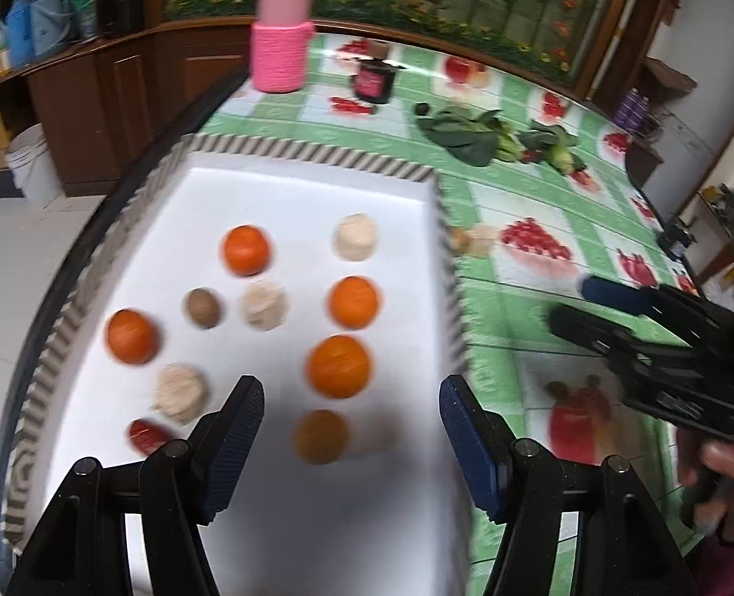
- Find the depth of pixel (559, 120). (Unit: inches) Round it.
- approximately 21 inches
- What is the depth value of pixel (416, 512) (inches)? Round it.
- approximately 6 inches
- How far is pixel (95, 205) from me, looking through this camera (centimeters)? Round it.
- approximately 113 centimeters
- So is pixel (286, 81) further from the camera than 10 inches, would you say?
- yes
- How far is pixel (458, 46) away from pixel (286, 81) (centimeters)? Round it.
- approximately 102 centimeters
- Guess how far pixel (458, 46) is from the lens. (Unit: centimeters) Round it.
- approximately 99 centimeters
